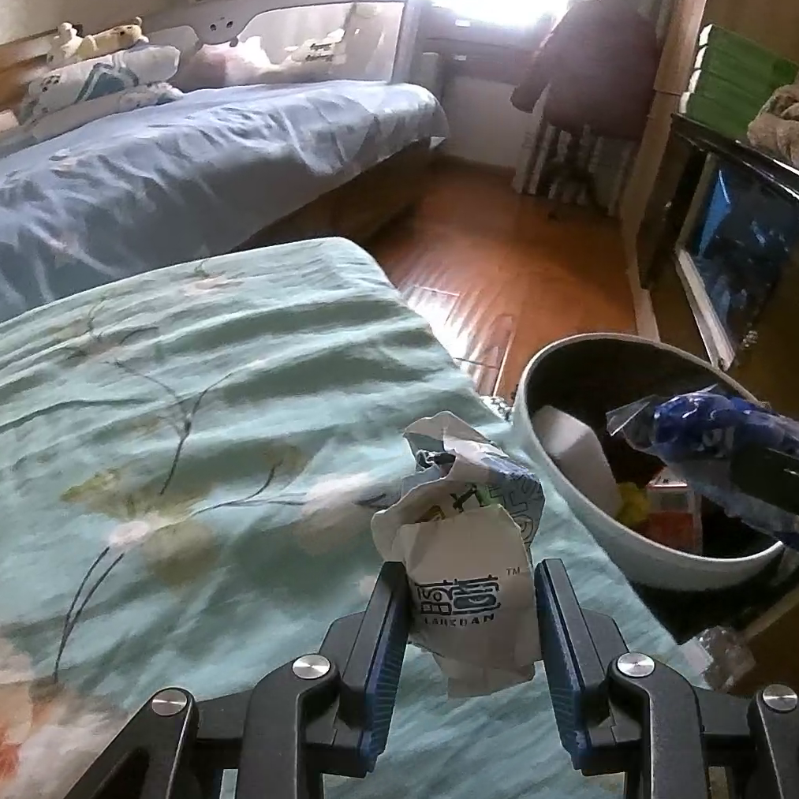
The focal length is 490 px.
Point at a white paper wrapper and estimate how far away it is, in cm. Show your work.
Location: (463, 524)
Edges: (381, 553), (529, 556)
Size in the image = sqrt((529 - 381)^2 + (556 - 553)^2) = 148 px
Physical size: about 3.4 cm
Depth = focal length * physical size / size in the image = 490 * 3.4 / 148 = 11.3 cm
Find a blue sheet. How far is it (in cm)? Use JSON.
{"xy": [130, 193], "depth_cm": 42.6}
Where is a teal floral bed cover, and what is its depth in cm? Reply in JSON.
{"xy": [130, 489], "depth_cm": 17.3}
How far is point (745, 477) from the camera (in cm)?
15.7
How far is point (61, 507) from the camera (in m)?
0.158
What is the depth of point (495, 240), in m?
1.610
